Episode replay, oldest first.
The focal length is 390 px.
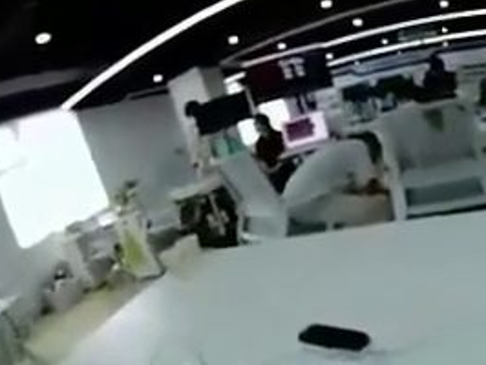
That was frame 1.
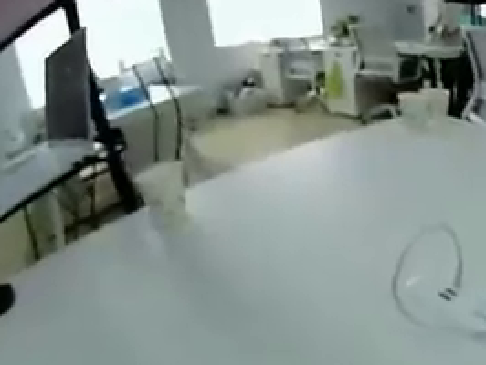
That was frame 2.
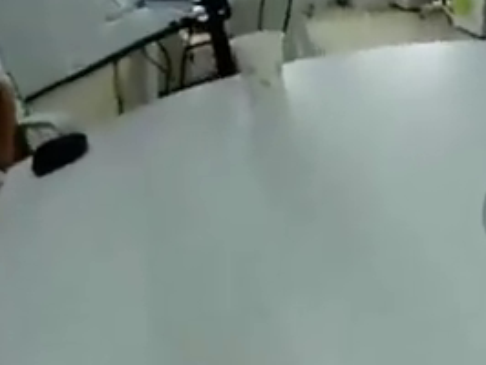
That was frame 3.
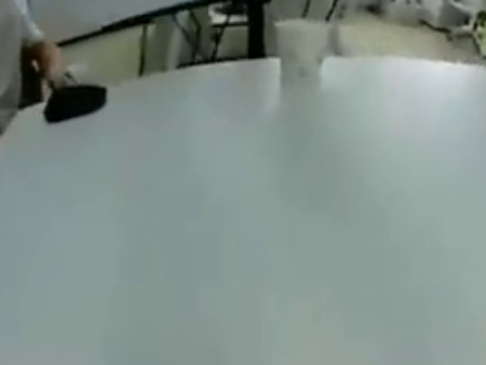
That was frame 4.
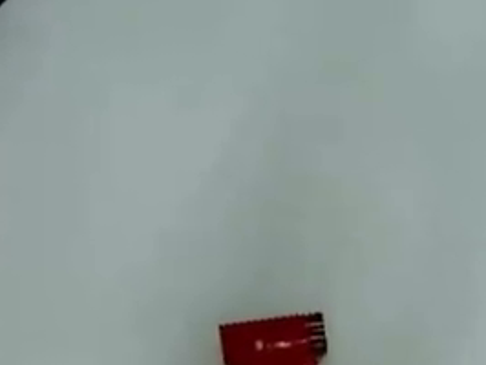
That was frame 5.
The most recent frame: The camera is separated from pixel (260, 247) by 0.15 meters.
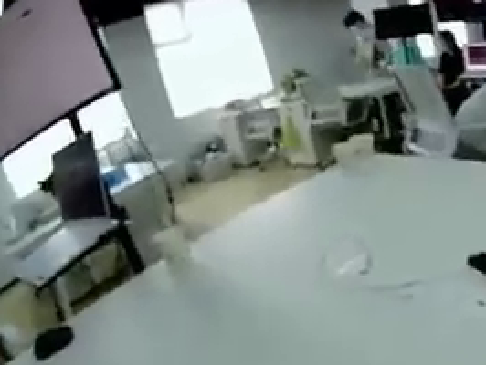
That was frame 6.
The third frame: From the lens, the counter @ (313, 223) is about 0.32 meters away.
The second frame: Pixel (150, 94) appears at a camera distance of 2.62 meters.
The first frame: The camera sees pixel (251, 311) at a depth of 0.72 meters.
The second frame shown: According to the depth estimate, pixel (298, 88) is 4.62 meters from the camera.
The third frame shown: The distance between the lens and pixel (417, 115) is 0.44 meters.
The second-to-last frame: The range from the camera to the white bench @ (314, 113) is 0.18 meters.
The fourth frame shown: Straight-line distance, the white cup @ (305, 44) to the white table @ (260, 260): 0.34 meters.
